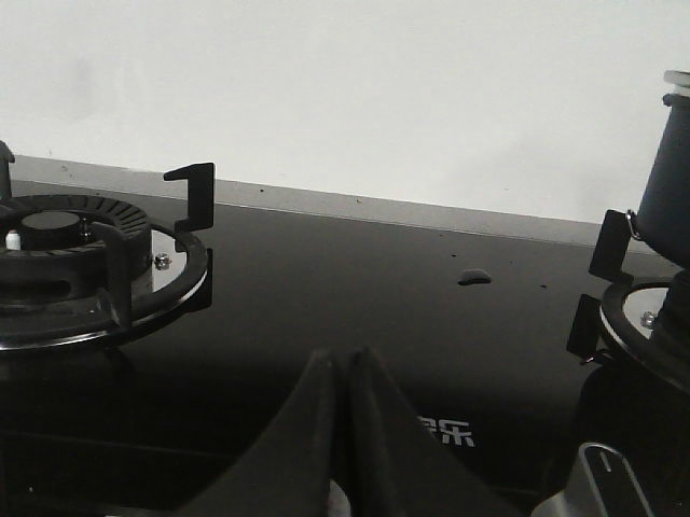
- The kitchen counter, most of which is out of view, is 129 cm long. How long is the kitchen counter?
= The kitchen counter is 129 cm long.
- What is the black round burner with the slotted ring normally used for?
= It is normally used for heating pots and pans to cook food.
- Depth to the pot located at <667, 194>, please. (Unit: inches) Just the number.
= 11.7
- The spot at pixel <148, 145> farther than the spot at pixel <659, 455> by? (Unit: inches) Just the number.
= 12.7
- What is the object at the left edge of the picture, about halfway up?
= It is a black gas stove burner with a pan support around it.
- I need to know which is nearer the camera, the spot at pixel <673, 442> or the spot located at <604, 478>.
= spot located at <604, 478>
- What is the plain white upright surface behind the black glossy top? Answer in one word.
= Wall
